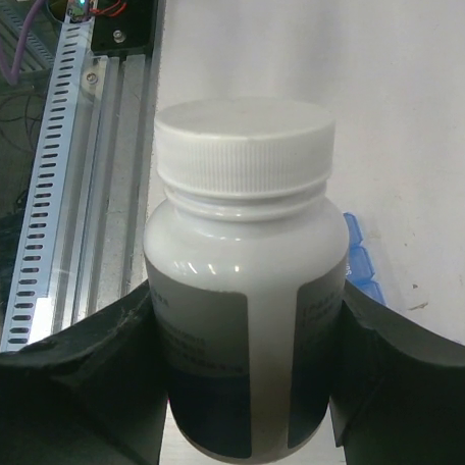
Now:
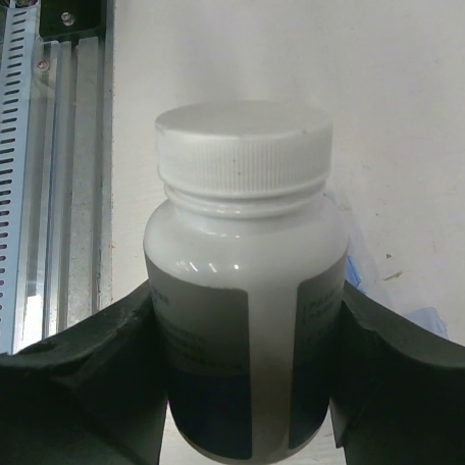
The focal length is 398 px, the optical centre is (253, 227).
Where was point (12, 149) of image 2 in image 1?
[56, 154]
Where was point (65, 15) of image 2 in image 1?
[117, 33]
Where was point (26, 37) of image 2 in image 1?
[77, 50]
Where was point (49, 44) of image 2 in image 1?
[99, 58]
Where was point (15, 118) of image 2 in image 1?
[61, 126]
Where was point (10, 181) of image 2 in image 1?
[51, 184]
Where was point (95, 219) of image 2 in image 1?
[129, 228]
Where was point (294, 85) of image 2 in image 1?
[331, 113]
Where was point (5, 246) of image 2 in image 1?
[41, 246]
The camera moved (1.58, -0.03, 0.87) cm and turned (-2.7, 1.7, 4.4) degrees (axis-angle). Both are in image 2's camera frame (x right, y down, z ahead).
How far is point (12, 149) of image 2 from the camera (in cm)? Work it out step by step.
In image 1: (56, 154)
Lens distortion: small
Corrected for the turn = (56, 154) rotated by (2.7, -1.7, -4.4) degrees = (33, 149)
Disparity in x = 33 - 12 = 21 px
Pixels from centre = 33 - 253 = -220 px
Depth = (focal length * move right - pixels from centre * move ahead) / disparity = (398 * 1.58 - (-220) * 0.87) / 21 = (628.84 - (-191.4)) / 21 = 820.24 / 21 = 39.1 cm
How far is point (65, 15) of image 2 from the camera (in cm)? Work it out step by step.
In image 1: (117, 33)
Lens distortion: small
Corrected for the turn = (117, 33) rotated by (2.7, -1.7, -4.4) degrees = (84, 19)
Disparity in x = 84 - 65 = 19 px
Pixels from centre = 84 - 253 = -169 px
Depth = (focal length * move right - pixels from centre * move ahead) / disparity = (398 * 1.58 - (-169) * 0.87) / 19 = (628.84 - (-147.03)) / 19 = 775.87 / 19 = 40.8 cm
